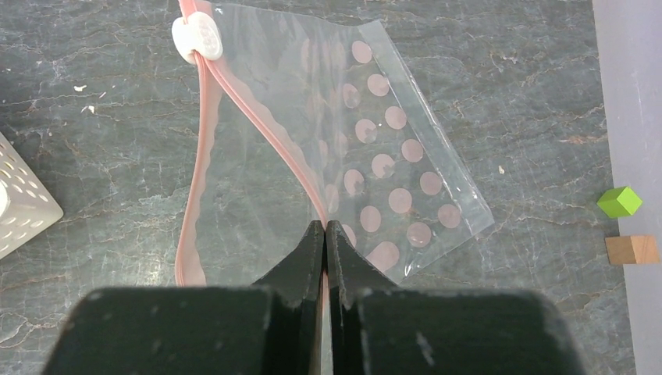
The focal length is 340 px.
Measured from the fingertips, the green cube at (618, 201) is 15.3in away.
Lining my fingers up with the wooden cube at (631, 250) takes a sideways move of 12.7in right.
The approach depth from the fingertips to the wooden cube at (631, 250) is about 3.6in.
